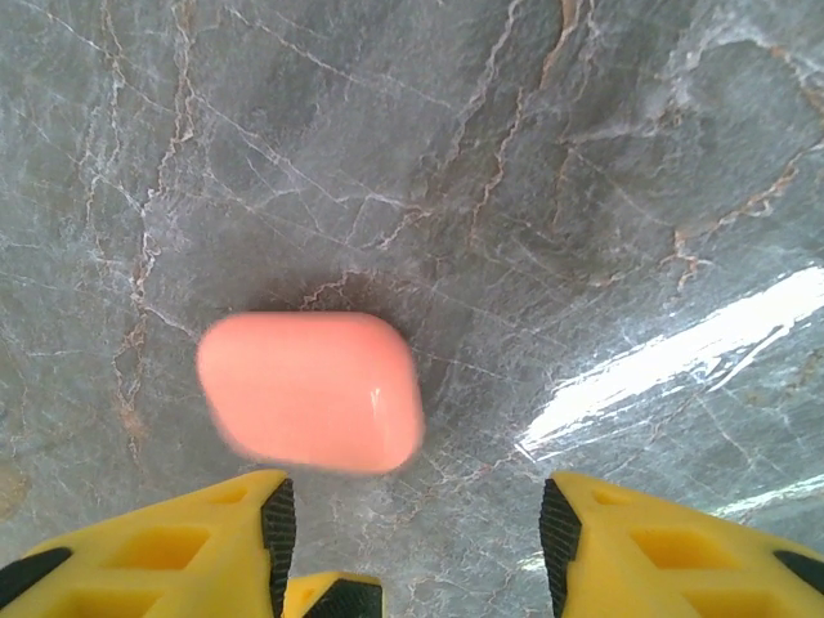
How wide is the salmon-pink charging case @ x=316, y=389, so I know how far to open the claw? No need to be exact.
Roughly 0.04 meters.
